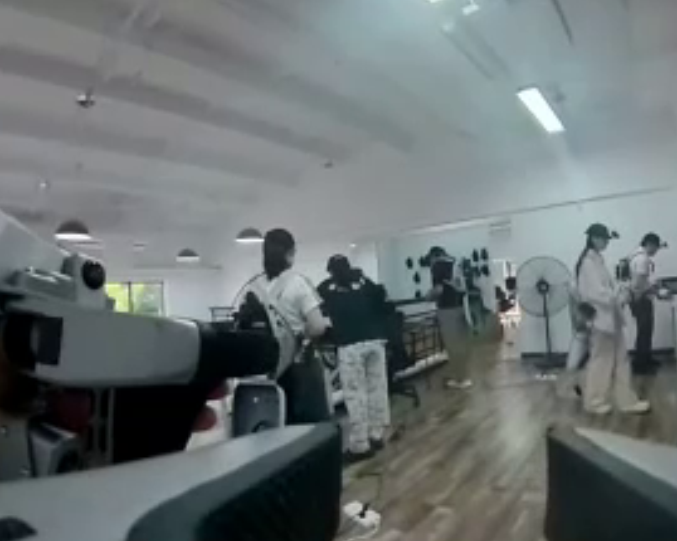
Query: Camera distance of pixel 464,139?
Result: 457.8 centimeters or so.
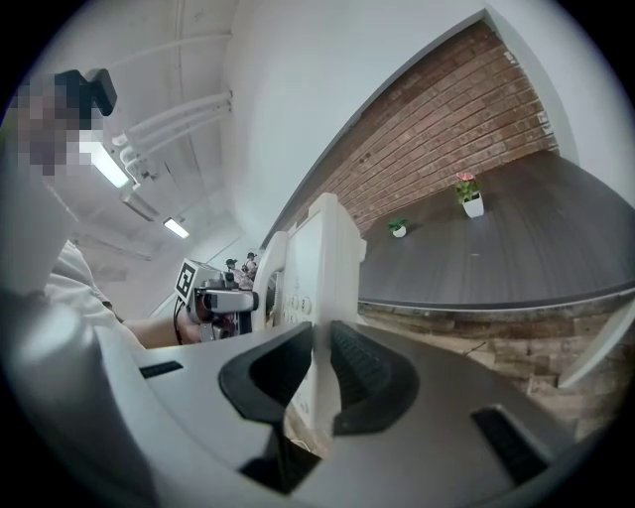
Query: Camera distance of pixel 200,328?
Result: 19.9 centimeters or so.
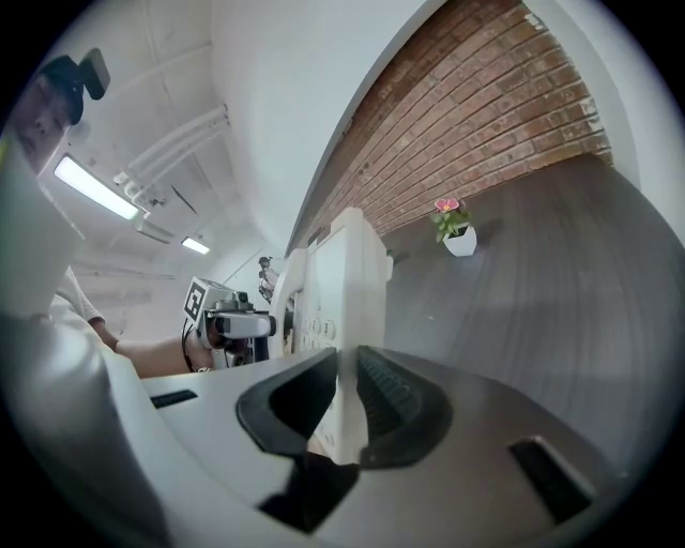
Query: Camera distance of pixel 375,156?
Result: 79.7 centimeters or so.
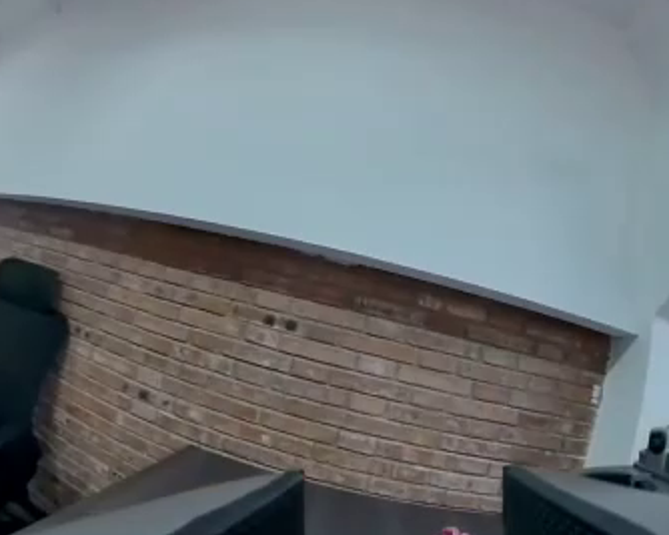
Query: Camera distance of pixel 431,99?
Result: 91.6 centimeters or so.
